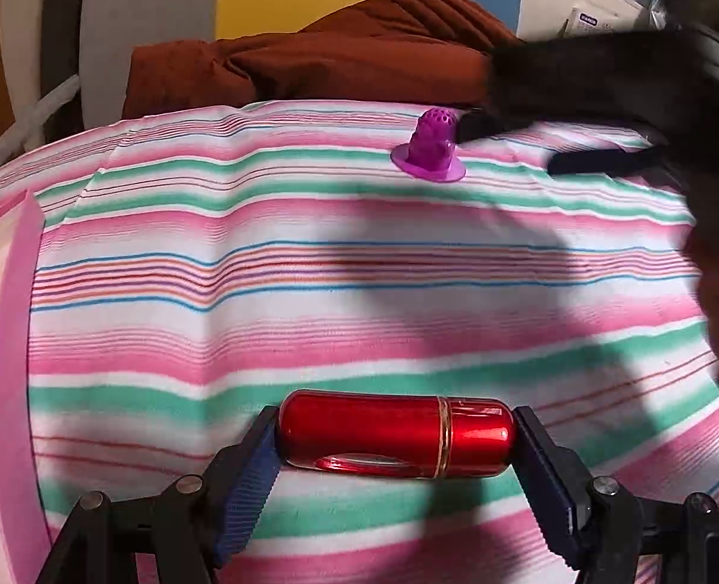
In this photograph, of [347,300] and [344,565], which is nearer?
[344,565]

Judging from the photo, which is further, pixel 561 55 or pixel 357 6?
pixel 357 6

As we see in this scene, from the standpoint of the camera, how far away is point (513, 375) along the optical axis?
0.471 feet

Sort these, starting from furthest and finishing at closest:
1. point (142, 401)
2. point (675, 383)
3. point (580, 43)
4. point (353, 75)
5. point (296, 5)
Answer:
point (296, 5) > point (353, 75) > point (675, 383) > point (142, 401) > point (580, 43)

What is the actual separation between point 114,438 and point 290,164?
0.195 m

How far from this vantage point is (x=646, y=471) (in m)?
0.112

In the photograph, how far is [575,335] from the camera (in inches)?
6.38

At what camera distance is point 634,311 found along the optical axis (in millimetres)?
179

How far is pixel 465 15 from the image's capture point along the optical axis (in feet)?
1.249

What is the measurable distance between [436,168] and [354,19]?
399mm

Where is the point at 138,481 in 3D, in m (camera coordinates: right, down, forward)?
(-0.082, 0.066, 0.102)

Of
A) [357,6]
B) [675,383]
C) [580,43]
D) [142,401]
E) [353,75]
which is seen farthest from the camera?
[357,6]

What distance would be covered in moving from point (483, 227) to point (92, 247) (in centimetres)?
23.7

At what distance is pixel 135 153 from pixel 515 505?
33.9cm

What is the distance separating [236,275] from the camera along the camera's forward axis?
0.560ft

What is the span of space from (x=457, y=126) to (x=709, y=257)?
0.404ft

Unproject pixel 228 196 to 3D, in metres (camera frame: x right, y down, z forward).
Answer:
(-0.085, -0.061, 0.220)

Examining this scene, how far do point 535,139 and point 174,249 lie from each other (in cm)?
34.3

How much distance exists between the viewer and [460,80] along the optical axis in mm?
320

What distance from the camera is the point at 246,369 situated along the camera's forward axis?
0.136m

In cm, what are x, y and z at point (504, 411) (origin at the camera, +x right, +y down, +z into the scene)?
(4.4, 3.6, 10.1)

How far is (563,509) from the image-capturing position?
5.8 centimetres
